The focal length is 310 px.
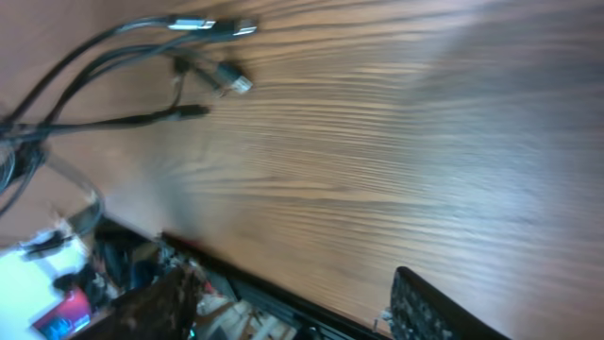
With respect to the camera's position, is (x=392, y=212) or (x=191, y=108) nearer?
(x=392, y=212)

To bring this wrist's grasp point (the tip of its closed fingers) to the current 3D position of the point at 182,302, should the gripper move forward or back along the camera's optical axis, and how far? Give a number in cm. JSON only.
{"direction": "back", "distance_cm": 1.7}

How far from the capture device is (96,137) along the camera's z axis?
1.951 ft

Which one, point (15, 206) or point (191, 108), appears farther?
point (15, 206)

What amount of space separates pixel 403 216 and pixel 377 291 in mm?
113

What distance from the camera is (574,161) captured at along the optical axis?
0.486 ft

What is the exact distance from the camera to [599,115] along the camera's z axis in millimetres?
133

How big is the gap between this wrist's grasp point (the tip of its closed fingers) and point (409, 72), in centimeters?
13.4

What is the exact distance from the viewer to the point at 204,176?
1.309 ft

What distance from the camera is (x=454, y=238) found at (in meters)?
0.215

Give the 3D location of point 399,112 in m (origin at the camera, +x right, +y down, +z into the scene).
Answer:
(0.062, -0.034, 0.189)

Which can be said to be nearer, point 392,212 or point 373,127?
point 373,127

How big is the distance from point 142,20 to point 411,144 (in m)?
0.278

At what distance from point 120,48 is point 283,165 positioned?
24.4cm

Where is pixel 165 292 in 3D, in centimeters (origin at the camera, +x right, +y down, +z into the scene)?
(-3.3, 3.0, 7.4)

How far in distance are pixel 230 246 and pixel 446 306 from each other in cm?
44.1

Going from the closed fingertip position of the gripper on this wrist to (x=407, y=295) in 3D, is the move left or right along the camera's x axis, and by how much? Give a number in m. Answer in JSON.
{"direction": "right", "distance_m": 0.029}

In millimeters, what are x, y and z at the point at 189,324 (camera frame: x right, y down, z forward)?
(-30, 43, 84)

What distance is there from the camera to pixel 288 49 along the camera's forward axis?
21.3cm

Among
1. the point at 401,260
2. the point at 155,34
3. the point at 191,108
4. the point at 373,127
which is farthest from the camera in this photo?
the point at 191,108

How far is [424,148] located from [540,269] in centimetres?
10.4

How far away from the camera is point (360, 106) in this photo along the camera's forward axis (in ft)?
0.667

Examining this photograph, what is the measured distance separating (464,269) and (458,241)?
27 millimetres

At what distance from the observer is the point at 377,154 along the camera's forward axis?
217 millimetres

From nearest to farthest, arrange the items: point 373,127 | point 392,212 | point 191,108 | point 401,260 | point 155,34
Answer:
point 373,127 < point 392,212 < point 401,260 < point 155,34 < point 191,108

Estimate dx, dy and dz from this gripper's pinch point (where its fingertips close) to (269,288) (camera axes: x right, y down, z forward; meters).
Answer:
(-0.044, 0.144, 0.360)

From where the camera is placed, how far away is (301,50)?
20.7cm
